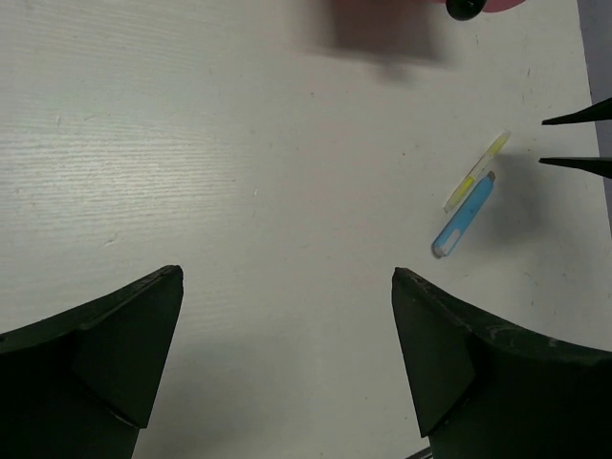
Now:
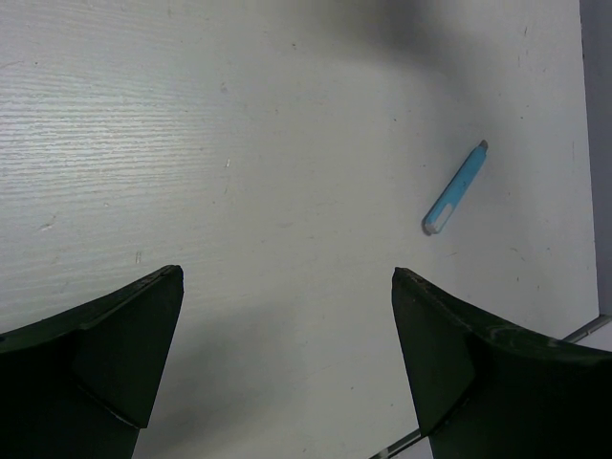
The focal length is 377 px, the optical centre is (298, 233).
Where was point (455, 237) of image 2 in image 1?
[465, 261]
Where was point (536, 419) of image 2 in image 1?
on the gripper
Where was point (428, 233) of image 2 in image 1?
[438, 256]
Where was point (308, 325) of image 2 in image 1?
[324, 336]
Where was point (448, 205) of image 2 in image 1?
[456, 230]
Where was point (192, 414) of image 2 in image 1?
[221, 409]
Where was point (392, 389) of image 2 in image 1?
[405, 403]
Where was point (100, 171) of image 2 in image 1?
[153, 198]
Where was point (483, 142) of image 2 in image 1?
[490, 173]
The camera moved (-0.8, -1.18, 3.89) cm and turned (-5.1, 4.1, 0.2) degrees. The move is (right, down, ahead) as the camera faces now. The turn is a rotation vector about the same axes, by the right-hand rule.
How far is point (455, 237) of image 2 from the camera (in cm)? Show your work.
Match in image 1: (465, 261)
Lens distortion: small
Corrected for the turn = (465, 261) rotated by (5.1, -4.1, -0.2) degrees = (433, 227)
Shift in x = 433 − 455 = -22 px
Pixels from centre = 433 − 298 = 135 px
Depth = (focal length × move right − pixels from centre × move ahead) ÷ shift = (377 × (-0.8) − 135 × 3.89) ÷ (-22) = (-301.6 − 525.15) ÷ (-22) = -826.75 ÷ (-22) = 37.6 cm
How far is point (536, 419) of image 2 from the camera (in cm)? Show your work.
Match in image 1: it moves with the camera, so can't triangulate
Depth by eye ≈ 6.0 cm
